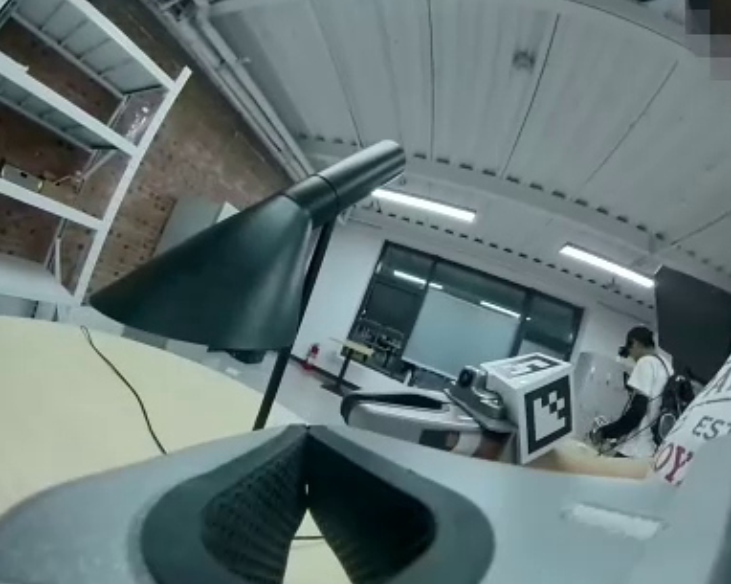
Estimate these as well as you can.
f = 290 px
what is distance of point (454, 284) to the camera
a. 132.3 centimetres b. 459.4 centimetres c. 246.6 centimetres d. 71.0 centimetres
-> b.
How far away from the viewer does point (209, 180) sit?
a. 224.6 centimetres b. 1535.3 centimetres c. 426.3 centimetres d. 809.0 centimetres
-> a.
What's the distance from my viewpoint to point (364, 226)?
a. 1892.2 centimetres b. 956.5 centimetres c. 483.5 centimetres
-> c.
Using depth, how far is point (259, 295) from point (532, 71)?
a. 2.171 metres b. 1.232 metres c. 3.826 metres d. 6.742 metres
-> a.
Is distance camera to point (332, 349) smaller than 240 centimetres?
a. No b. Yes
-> a.
